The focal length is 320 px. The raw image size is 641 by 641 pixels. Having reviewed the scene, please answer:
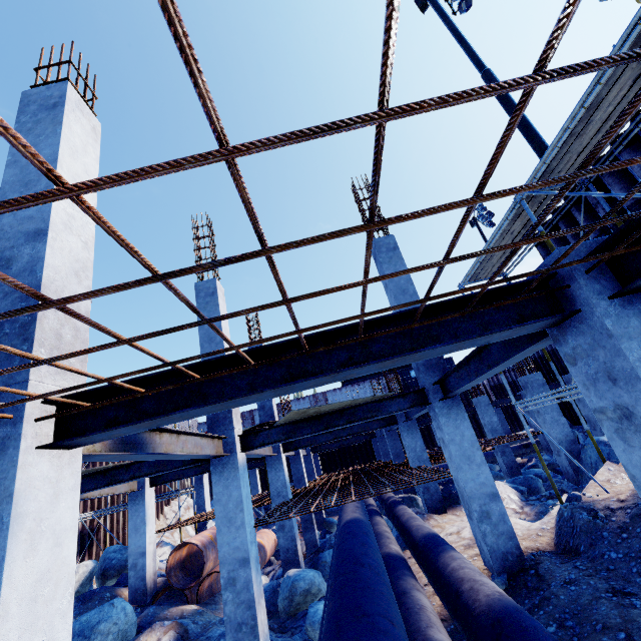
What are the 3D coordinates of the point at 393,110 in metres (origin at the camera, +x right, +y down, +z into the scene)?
(0.20, -0.57, 0.87)

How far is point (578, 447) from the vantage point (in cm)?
1087

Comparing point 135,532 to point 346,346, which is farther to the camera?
point 135,532

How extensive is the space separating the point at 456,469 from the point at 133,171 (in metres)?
7.44

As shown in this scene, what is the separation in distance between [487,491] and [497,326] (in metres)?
5.20

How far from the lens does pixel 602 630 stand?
13.1 ft

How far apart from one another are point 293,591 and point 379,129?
10866mm

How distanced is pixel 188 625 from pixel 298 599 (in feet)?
9.03

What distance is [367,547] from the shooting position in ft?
13.2

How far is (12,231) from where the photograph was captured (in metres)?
3.19

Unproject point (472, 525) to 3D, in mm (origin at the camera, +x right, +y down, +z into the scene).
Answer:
(3053, 4121, 6449)

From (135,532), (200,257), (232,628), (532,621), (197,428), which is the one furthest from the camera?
(197,428)

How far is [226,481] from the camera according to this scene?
675 cm

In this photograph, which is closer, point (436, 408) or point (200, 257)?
point (436, 408)

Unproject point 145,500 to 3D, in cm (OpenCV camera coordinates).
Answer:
(-617, 635, 1132)

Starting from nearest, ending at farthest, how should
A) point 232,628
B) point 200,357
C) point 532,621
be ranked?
point 200,357
point 532,621
point 232,628

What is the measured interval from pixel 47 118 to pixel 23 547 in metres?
4.48

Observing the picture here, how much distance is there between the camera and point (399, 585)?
4250mm

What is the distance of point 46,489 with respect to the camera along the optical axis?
2479mm

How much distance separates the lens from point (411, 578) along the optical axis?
4543 mm

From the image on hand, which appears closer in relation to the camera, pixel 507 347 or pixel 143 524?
pixel 507 347

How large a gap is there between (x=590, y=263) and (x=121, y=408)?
4.00m

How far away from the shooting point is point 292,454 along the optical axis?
1573cm
